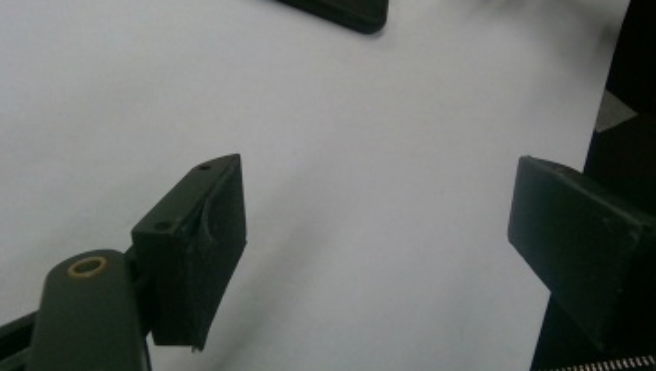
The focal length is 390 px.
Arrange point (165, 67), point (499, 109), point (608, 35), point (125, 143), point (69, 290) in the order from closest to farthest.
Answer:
point (69, 290) → point (125, 143) → point (165, 67) → point (499, 109) → point (608, 35)

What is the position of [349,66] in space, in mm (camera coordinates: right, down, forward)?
(12, -67, 219)

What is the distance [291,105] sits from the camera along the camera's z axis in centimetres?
19.4

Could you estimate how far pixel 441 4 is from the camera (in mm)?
276

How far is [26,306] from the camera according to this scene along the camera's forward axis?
0.126 meters

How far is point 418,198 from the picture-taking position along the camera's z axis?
19.1 centimetres

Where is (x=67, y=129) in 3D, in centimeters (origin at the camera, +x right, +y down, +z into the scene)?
(-10.2, -2.2, 15.6)

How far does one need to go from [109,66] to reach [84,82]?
0.044ft

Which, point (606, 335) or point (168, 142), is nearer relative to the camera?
point (606, 335)

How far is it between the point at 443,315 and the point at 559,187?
9.9cm

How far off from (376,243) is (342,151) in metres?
0.048

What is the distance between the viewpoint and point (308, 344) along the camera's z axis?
0.146 metres

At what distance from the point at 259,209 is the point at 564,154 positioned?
0.195m

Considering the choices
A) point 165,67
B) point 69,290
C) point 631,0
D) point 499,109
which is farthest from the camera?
point 631,0

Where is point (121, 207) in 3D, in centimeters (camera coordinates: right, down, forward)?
(-7.7, 0.8, 14.8)

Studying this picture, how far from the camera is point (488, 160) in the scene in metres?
0.218

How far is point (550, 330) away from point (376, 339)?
0.094 meters

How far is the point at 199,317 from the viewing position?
0.247 feet

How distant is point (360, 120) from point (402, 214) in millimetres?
54

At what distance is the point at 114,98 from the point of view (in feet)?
0.550

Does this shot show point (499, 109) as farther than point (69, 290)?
Yes

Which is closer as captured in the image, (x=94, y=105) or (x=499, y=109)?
(x=94, y=105)

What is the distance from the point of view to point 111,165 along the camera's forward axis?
15.4 cm
